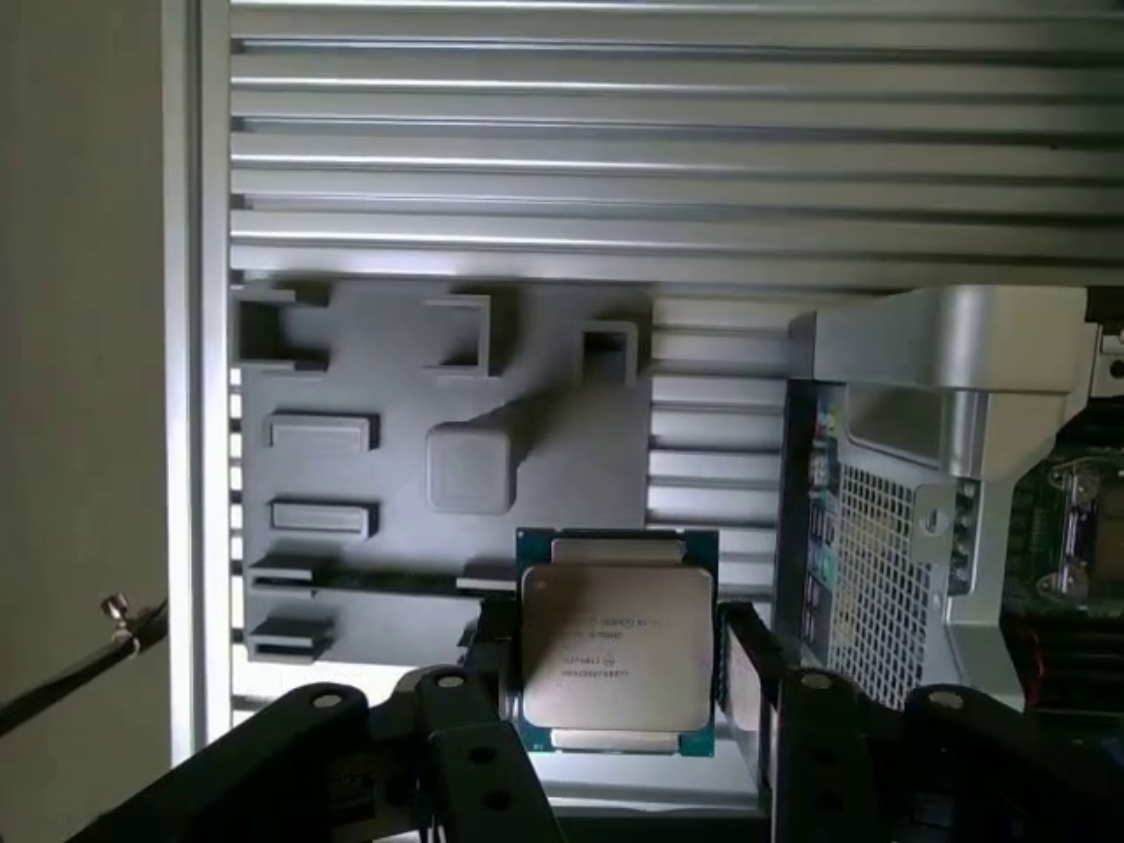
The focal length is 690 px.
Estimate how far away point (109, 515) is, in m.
1.26
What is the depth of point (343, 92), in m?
0.35
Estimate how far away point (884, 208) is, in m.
0.35
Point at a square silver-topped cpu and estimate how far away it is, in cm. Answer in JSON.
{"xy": [619, 636], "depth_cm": 13.7}
